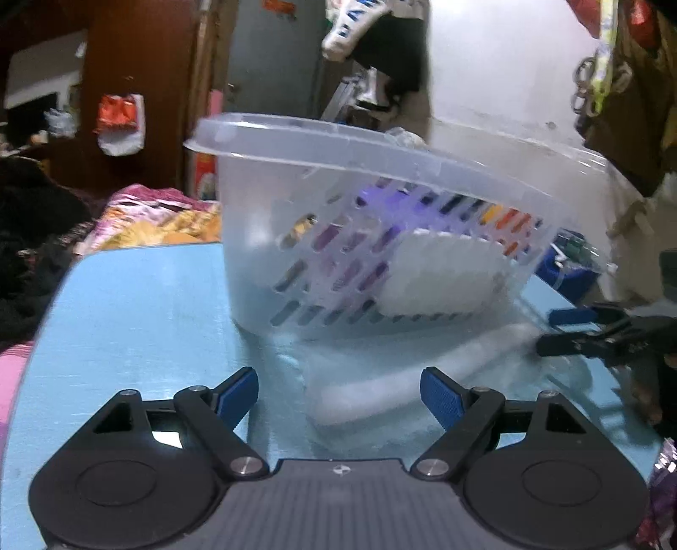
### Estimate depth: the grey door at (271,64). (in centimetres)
That's 194.1 centimetres.

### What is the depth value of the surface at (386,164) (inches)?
I'd say 5.3 inches.

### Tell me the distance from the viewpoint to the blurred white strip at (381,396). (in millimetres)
It's 179 millimetres away.

